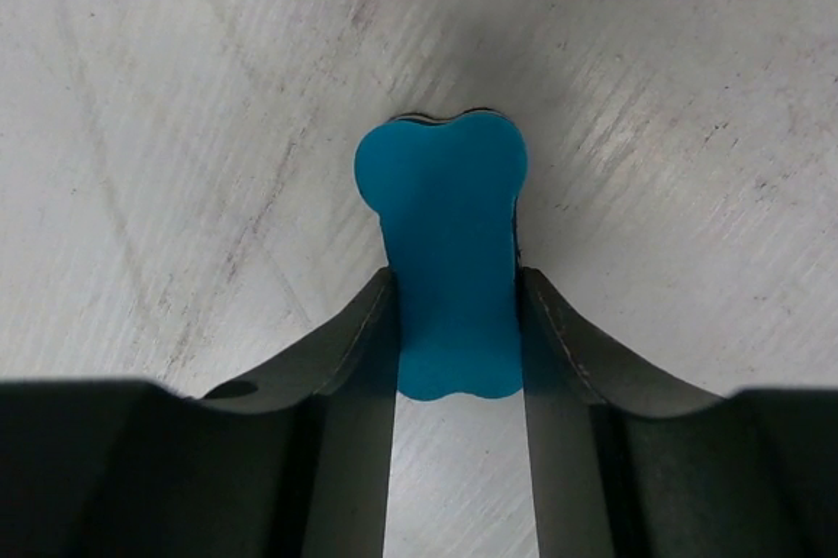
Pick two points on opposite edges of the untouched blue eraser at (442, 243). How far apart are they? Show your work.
True size ≈ 6.8 cm
Endpoints: (440, 121), (446, 394)
Size in pixels = √((446 − 440)² + (394 − 121)²) = 273 px
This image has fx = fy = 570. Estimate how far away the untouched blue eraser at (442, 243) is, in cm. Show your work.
Depth = focal length × true size ÷ size in pixels = 570 × 6.8 ÷ 273 = 14.2 cm
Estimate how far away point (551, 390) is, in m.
0.09
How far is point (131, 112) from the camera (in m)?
0.15
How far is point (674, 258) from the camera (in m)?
0.15
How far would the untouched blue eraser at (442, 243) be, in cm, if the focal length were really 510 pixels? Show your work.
Depth = focal length × true size ÷ size in pixels = 510 × 6.8 ÷ 273 = 12.7 cm
